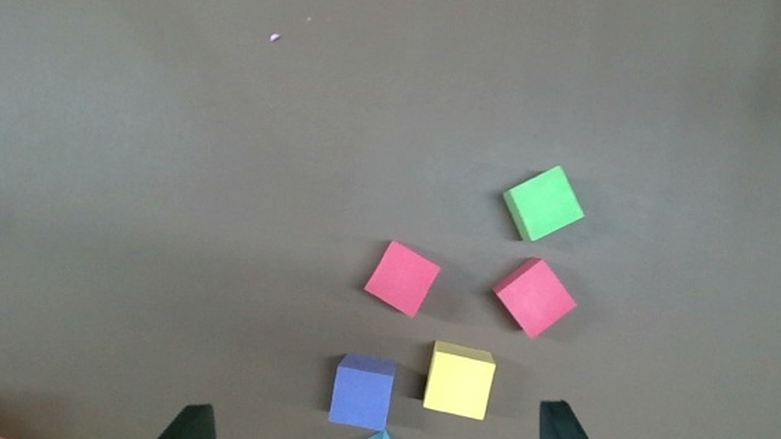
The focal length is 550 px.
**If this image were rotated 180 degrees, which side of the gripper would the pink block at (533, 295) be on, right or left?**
left

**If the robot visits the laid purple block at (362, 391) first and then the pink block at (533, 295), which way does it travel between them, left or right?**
right

